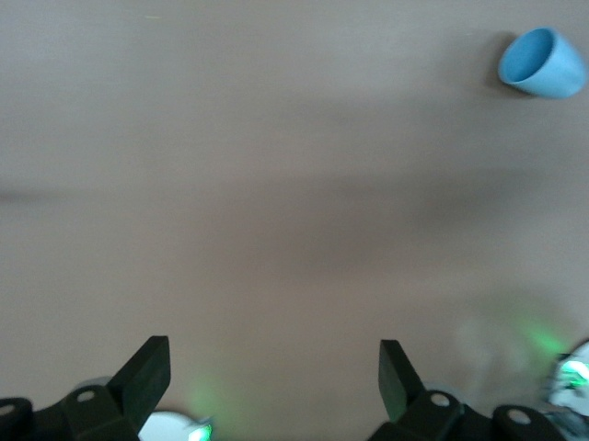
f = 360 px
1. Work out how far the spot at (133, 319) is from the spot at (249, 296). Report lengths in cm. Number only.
18.3
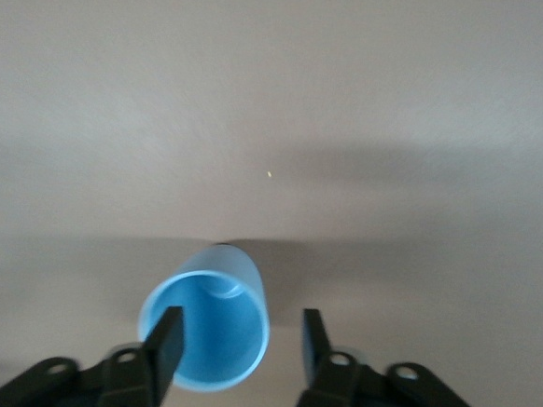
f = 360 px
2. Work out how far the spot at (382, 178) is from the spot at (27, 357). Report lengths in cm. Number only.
35.4
